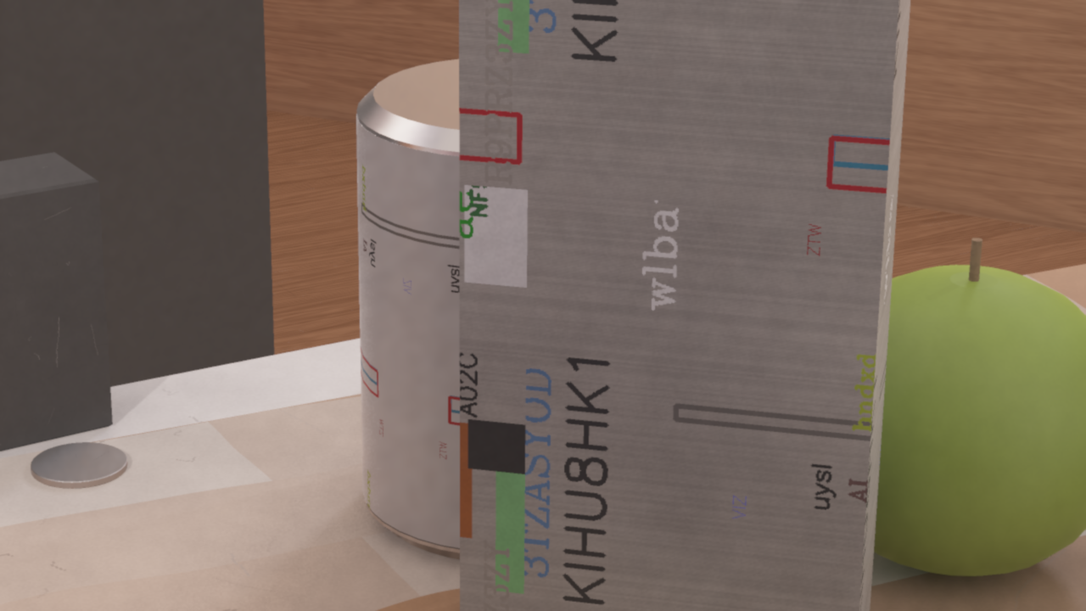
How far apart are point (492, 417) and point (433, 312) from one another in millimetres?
53

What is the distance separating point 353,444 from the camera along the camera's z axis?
2.164 feet

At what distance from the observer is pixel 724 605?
0.529 m

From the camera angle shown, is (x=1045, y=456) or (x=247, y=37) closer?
(x=1045, y=456)

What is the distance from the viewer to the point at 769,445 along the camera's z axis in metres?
0.513

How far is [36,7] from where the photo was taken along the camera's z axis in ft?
3.244

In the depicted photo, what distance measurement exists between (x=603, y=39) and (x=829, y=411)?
91 mm

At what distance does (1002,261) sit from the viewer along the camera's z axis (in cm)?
311.5

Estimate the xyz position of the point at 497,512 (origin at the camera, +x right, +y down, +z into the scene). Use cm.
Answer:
(-1.0, 4.6, 53.3)

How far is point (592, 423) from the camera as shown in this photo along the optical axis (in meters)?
0.521

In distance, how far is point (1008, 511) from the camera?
0.555 metres

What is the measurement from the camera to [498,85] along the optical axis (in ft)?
1.635

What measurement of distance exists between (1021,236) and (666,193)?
2.777m

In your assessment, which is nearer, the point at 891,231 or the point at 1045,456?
the point at 891,231

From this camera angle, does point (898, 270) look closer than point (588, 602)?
No

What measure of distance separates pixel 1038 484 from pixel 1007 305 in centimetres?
4.3

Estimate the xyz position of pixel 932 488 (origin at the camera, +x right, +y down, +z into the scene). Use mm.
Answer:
(89, 42, 555)

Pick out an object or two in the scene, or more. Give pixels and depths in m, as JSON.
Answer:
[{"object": "coin", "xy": [79, 465], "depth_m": 0.640}]
